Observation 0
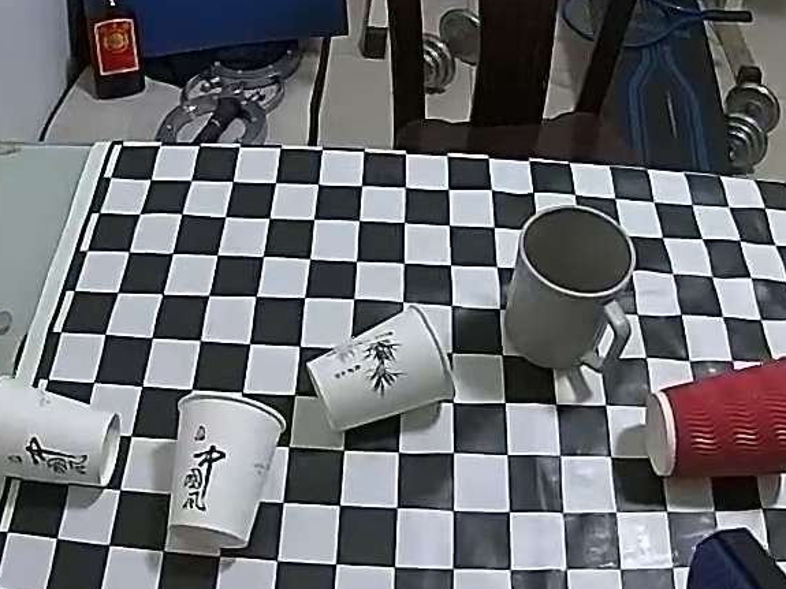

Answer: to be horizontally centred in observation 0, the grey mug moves left.
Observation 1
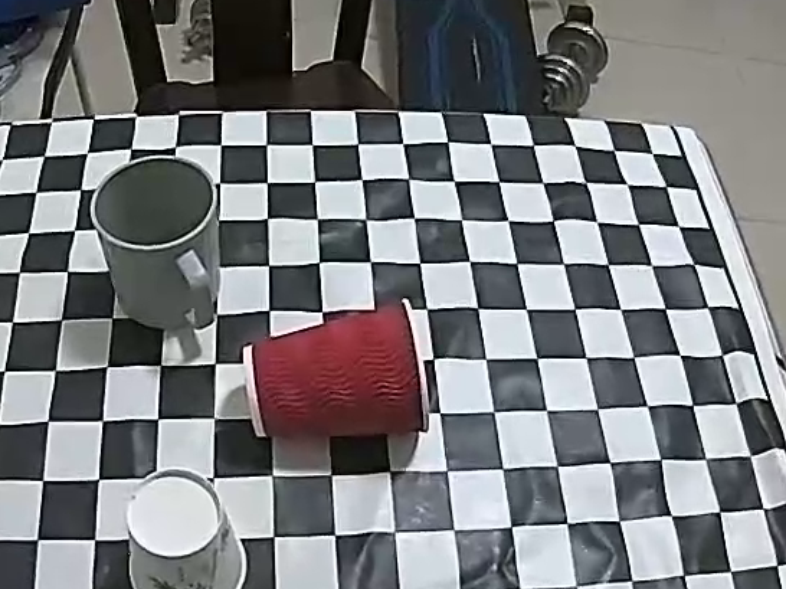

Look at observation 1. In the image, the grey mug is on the left.
